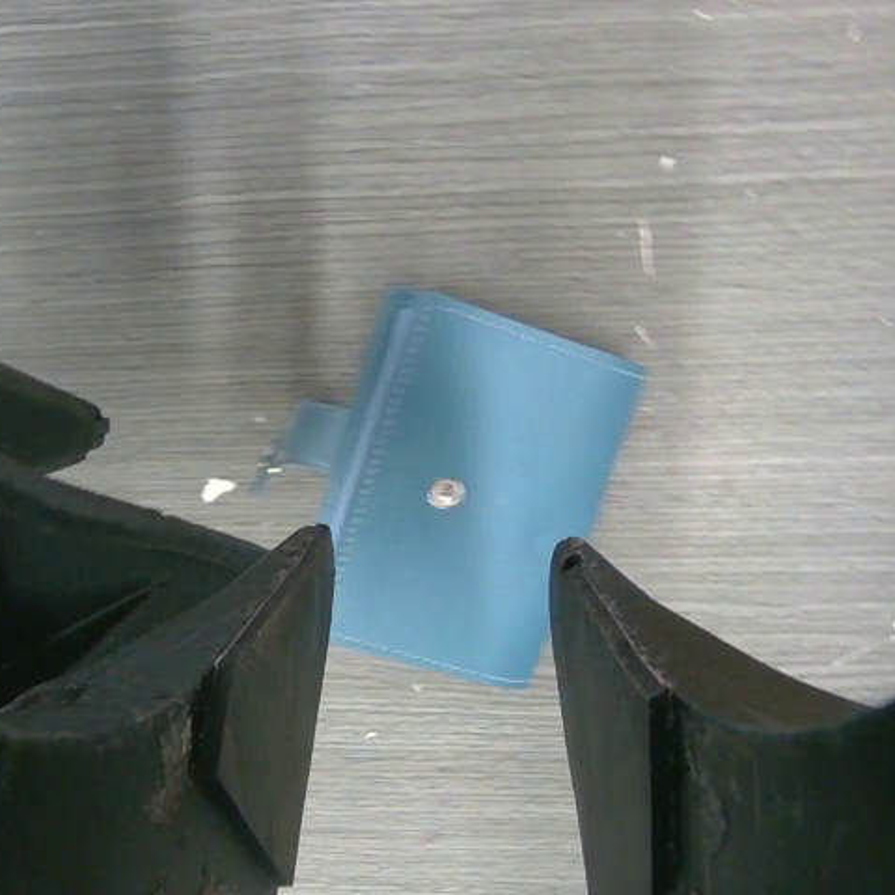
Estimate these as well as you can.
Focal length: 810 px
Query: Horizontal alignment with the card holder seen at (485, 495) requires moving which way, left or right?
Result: I'm going with right.
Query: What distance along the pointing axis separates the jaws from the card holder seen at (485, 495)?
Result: 0.056 m along the approach axis.
